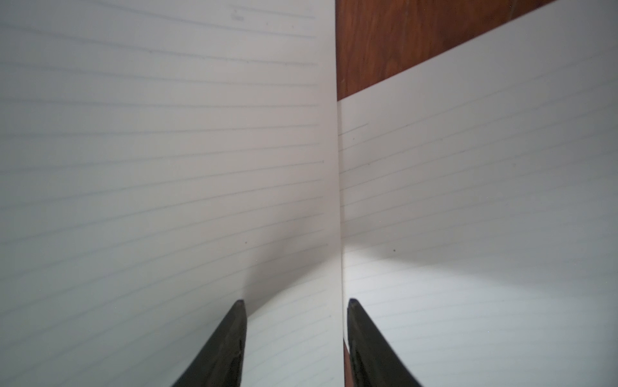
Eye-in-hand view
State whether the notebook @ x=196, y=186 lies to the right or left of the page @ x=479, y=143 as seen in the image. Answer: Left.
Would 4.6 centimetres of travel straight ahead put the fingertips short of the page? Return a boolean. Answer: False
